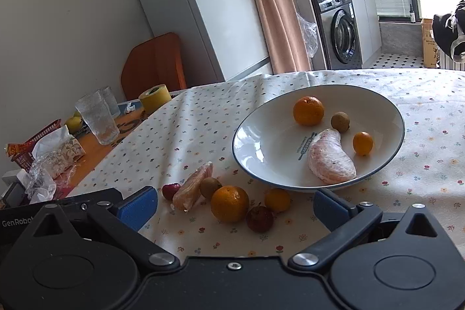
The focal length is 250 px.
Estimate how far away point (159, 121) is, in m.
0.515
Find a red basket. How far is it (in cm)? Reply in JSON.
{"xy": [26, 161], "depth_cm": 55.0}
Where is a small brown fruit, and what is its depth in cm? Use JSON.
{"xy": [340, 121], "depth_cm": 28.2}
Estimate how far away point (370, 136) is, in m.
0.238
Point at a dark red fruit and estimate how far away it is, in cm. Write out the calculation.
Location: (260, 218)
Opposite edges: (253, 231), (267, 207)
Span in the image = sqrt((267 - 253)^2 + (231 - 207)^2) = 28 px
Actual span ≈ 2.6 cm
Depth = focal length * actual span / span in the image = 250 * 2.6 / 28 = 23.2 cm
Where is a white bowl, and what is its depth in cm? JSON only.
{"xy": [250, 150], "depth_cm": 29.3}
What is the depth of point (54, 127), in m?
0.621
